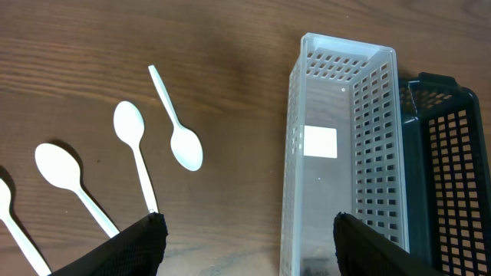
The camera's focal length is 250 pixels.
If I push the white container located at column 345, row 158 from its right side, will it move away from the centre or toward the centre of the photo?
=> Toward the centre
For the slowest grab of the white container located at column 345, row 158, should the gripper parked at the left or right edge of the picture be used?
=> Left
